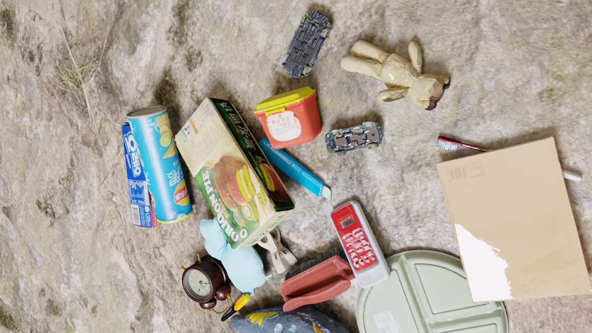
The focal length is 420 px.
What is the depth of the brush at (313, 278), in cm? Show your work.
Edge pixels: (282, 298), (349, 264)
Real size parallel to the image plane ~ 12.6 cm
Size in pixels = sqrt((349 - 282)**2 + (298 - 264)**2) = 75 px
Depth = focal length * real size / size in pixels = 420 * 12.6 / 75 = 70.6 cm
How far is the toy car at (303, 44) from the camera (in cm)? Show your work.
Edge pixels: (321, 13), (291, 76)
Real size parallel to the image plane ~ 10.9 cm
Size in pixels = sqrt((321 - 291)**2 + (76 - 13)**2) = 70 px
Depth = focal length * real size / size in pixels = 420 * 10.9 / 70 = 65.4 cm
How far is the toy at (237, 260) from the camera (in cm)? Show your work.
Edge pixels: (205, 219), (260, 287)
Real size parallel to the image plane ~ 16.2 cm
Size in pixels = sqrt((260 - 205)**2 + (287 - 219)**2) = 87 px
Depth = focal length * real size / size in pixels = 420 * 16.2 / 87 = 78.2 cm
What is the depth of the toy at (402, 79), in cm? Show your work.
Edge pixels: (341, 60), (450, 84)
Real size parallel to the image plane ~ 15.9 cm
Size in pixels = sqrt((450 - 341)**2 + (84 - 60)**2) = 112 px
Depth = focal length * real size / size in pixels = 420 * 15.9 / 112 = 59.6 cm
